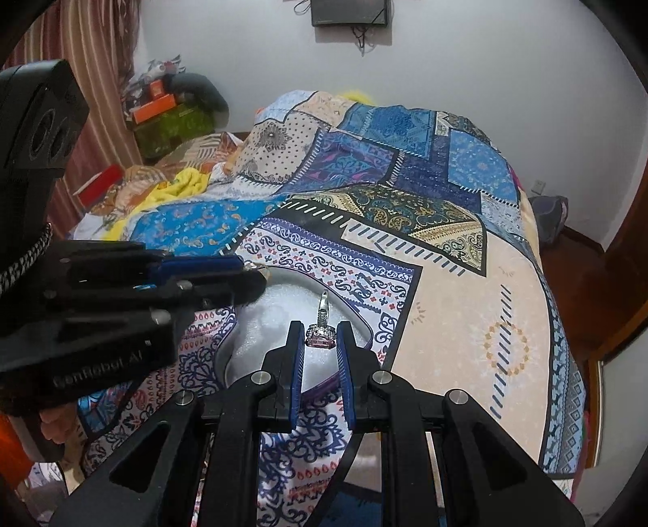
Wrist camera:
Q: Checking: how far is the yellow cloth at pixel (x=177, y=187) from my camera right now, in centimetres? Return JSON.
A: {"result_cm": 55.2}
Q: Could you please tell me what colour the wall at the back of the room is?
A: White or light grey
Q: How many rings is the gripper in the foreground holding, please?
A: One ring
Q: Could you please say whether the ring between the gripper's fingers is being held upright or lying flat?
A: The ring is being held upright.
